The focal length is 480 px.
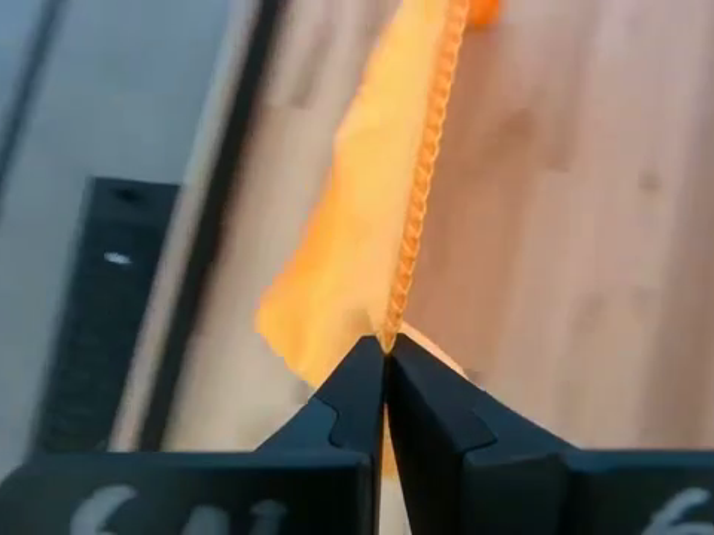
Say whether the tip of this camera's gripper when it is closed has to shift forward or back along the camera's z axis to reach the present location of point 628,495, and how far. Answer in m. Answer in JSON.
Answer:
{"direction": "back", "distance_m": 0.074}

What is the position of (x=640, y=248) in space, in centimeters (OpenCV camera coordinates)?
(18.4, -1.2, 32.0)

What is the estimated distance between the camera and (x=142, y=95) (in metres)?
1.474

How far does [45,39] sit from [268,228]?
70.37 inches

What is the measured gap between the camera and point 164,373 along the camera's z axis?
0.373 meters

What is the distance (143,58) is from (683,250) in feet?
5.310

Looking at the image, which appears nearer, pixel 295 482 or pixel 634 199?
pixel 295 482

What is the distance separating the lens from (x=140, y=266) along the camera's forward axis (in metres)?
0.714

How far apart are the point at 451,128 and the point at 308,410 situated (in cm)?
32.9

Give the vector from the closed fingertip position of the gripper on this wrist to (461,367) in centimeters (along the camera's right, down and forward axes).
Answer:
(6.6, 4.9, 22.4)

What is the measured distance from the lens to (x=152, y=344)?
37.7cm

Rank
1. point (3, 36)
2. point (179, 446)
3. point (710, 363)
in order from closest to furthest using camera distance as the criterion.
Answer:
point (710, 363)
point (179, 446)
point (3, 36)

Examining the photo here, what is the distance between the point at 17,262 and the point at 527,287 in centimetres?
168.4

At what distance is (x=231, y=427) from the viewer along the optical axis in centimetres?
36.4

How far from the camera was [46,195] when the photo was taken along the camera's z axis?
4.957 feet

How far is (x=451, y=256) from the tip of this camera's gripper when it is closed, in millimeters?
248

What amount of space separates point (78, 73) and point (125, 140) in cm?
34.8

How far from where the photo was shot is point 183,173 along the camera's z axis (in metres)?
1.378

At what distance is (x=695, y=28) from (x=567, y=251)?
176 millimetres

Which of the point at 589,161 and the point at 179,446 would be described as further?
the point at 179,446

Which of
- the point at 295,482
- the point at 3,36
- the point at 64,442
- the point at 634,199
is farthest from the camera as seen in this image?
the point at 3,36

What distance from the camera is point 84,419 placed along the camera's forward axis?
2.251ft

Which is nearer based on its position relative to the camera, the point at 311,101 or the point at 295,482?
the point at 295,482

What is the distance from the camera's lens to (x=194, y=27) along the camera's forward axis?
1466 mm

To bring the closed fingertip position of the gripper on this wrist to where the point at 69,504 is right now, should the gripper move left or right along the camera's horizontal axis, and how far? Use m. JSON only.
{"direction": "left", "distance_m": 0.027}

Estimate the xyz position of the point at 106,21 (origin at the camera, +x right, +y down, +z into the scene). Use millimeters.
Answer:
(-839, -825, 1572)

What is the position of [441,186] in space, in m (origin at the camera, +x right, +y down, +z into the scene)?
(0.061, -0.060, 0.358)
